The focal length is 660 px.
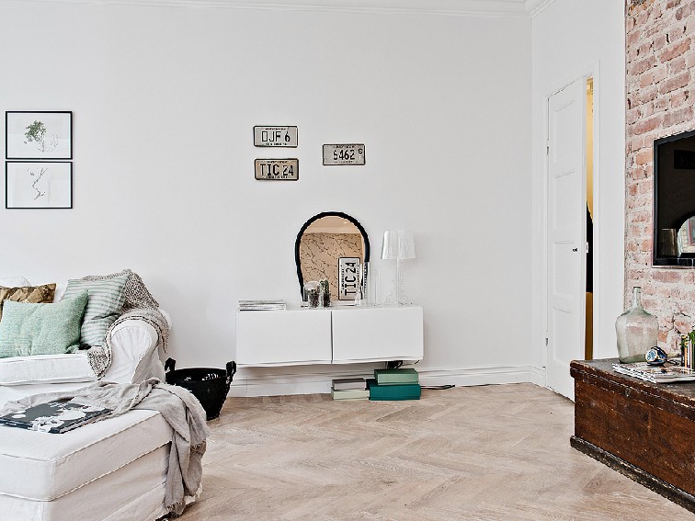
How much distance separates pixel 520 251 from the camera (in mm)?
5113

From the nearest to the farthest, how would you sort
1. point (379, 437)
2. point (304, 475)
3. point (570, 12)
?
point (304, 475)
point (379, 437)
point (570, 12)

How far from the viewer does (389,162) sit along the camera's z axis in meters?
4.94

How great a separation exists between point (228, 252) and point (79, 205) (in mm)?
1073

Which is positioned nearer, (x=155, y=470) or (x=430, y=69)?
(x=155, y=470)

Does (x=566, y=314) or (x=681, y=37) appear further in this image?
(x=566, y=314)

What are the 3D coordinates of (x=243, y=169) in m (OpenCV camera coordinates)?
(-0.75, -0.66, 4.77)

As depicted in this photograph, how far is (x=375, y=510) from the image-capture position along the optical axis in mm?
2656

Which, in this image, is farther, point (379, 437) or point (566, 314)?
point (566, 314)

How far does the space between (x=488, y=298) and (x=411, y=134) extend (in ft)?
4.51

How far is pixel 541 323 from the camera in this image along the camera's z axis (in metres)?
4.97

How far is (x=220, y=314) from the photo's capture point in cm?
476

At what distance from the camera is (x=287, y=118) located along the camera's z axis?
482cm

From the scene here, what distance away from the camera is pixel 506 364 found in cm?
512

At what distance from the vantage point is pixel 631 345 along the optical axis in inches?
124

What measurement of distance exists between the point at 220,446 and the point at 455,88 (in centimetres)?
311

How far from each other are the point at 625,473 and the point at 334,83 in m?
3.23

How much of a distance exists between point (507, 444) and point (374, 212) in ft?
6.67

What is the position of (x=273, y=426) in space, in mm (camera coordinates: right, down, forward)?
(-437, 983, 3921)

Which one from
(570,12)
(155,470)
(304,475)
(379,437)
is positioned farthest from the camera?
(570,12)

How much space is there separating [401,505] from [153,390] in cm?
112

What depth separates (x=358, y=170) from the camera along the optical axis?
4903mm

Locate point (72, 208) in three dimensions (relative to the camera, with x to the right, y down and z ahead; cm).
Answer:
(-191, -36, 459)
